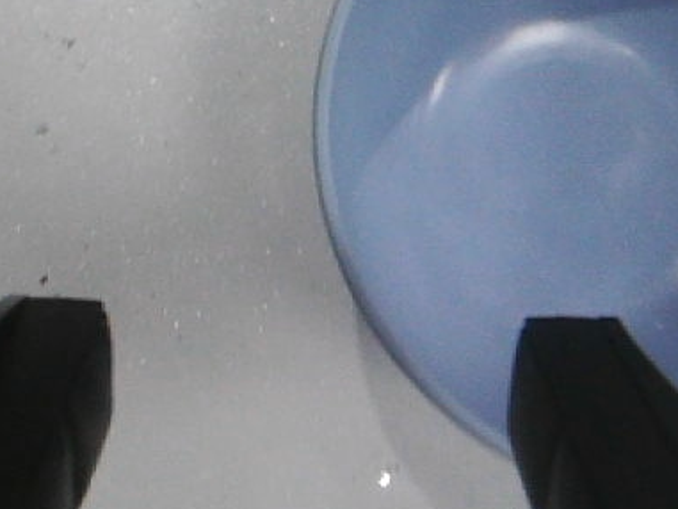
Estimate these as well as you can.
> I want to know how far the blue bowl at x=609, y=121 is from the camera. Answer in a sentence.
Along the camera's viewing axis, the blue bowl at x=609, y=121 is 9.1 inches out.
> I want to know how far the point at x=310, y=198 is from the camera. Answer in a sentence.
Along the camera's viewing axis, the point at x=310, y=198 is 8.9 inches out.
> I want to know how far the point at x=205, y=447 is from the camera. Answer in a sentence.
Along the camera's viewing axis, the point at x=205, y=447 is 8.7 inches out.
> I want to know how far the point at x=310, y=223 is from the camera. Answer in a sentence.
Along the camera's viewing axis, the point at x=310, y=223 is 8.8 inches out.
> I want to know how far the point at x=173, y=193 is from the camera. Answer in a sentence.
Along the camera's viewing axis, the point at x=173, y=193 is 8.8 inches out.
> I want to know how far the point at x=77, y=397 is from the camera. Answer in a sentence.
Along the camera's viewing axis, the point at x=77, y=397 is 3.9 inches out.
